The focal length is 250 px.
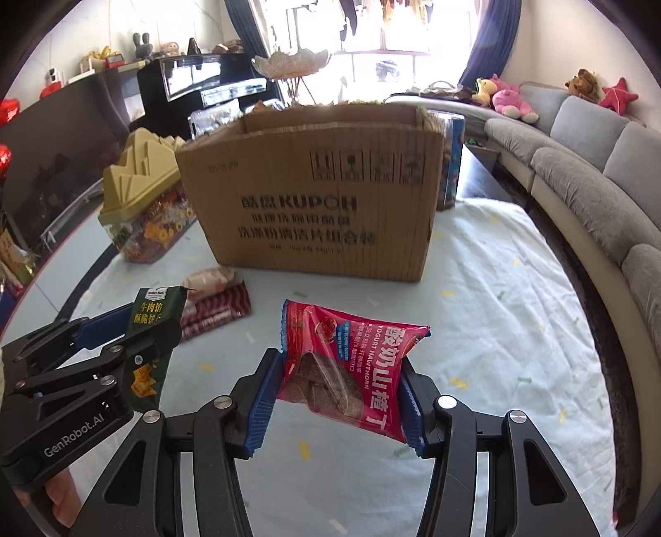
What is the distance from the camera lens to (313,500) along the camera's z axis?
12.0 cm

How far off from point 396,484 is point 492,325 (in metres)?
0.16

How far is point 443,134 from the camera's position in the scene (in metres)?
0.14

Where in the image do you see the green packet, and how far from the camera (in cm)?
(155, 314), 12.6 cm

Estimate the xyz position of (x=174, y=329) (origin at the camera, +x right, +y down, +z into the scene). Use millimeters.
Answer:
(-92, 26, 125)

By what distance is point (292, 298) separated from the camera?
9.62 inches

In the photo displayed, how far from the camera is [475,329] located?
0.20m

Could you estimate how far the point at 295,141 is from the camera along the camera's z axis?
0.16 metres

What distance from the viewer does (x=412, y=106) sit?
0.754 ft

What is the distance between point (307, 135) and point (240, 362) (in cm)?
18.5

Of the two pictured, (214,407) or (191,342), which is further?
(191,342)

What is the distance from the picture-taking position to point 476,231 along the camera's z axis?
301 mm

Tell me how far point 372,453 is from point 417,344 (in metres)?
0.10

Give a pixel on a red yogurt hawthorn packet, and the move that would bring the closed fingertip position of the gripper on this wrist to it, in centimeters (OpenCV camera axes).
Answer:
(351, 368), offset (0.6, -0.2, -2.9)

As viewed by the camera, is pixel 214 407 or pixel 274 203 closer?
pixel 214 407

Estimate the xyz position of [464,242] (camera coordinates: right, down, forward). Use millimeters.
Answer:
(160, -52, 283)

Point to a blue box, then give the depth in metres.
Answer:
(452, 161), 0.288 metres

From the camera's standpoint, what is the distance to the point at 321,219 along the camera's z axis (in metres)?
0.21

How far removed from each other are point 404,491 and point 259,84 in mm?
2687

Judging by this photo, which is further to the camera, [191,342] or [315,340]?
[191,342]
